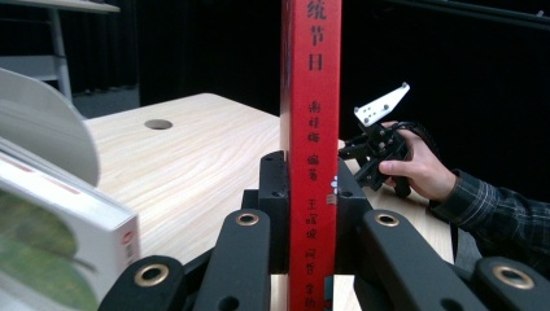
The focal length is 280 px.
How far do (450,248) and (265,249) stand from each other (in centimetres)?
40.6

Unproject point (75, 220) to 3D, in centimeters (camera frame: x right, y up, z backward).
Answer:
(-9.7, -3.2, -13.6)

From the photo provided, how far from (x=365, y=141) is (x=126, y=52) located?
2.40 m

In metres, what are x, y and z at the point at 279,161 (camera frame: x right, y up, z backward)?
(0.002, -0.002, -0.115)

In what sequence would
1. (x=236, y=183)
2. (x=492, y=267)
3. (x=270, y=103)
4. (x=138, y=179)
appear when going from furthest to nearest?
(x=270, y=103) > (x=236, y=183) > (x=138, y=179) > (x=492, y=267)

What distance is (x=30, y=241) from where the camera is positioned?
163 millimetres

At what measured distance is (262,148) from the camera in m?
0.53

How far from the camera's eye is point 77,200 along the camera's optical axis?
141mm

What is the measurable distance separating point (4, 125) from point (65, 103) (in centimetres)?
4.6

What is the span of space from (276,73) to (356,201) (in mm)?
1443

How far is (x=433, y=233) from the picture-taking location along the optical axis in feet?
1.30

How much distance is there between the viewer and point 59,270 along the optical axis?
16.6 centimetres

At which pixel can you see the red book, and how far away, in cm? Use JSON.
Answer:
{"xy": [311, 117], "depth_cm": 7.0}

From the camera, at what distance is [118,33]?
2.16 metres

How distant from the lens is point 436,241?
38.1 centimetres

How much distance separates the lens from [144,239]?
0.29 m

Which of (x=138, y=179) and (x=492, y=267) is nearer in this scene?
(x=492, y=267)

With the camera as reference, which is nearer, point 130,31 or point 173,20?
point 173,20
